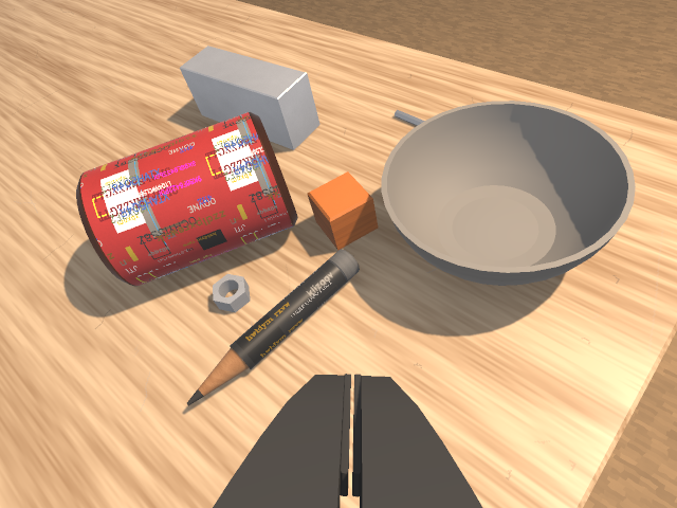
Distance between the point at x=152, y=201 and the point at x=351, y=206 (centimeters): 11
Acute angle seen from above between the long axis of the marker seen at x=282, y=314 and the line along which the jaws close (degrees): 46
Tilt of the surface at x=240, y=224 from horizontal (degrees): 88
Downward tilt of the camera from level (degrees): 51
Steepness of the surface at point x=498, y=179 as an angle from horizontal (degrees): 38
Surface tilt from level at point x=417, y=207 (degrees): 48
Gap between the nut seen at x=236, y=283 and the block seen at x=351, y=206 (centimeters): 6
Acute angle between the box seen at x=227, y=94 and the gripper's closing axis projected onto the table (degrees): 34
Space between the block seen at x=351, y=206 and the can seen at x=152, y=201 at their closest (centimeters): 1
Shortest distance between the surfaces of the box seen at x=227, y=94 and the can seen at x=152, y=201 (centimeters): 3
